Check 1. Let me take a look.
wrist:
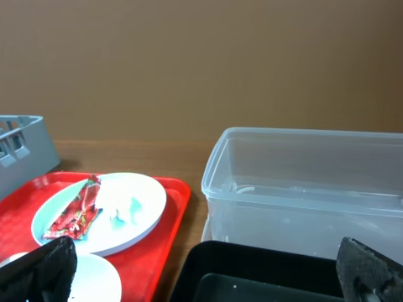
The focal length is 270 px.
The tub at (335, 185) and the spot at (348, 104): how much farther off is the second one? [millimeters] roughly 125 millimetres
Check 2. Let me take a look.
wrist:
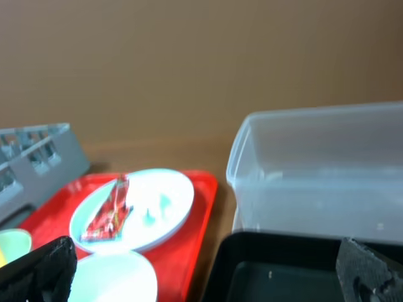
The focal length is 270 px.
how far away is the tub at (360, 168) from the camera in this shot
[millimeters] roughly 403 millimetres
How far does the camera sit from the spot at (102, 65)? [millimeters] roughly 616 millimetres
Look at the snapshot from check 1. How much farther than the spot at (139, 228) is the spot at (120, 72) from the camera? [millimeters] roughly 229 millimetres
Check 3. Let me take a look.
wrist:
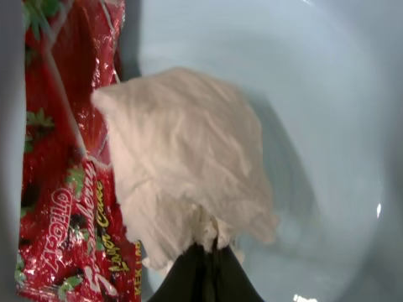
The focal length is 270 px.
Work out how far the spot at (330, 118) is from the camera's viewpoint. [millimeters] roughly 92 millimetres
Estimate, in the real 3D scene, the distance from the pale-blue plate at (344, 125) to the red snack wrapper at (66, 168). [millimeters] roughly 103 millimetres
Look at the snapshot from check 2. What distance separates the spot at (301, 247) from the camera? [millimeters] roughly 269 millimetres
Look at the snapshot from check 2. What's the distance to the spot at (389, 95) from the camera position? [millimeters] roughly 520 millimetres
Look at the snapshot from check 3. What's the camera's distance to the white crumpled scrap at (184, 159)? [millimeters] roughly 79 millimetres
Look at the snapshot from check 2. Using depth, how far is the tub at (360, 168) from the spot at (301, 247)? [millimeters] roughly 205 millimetres
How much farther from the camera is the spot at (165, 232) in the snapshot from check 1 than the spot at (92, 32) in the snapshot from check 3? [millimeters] 272 millimetres
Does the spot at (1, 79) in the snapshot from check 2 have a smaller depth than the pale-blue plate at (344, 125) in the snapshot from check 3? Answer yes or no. no
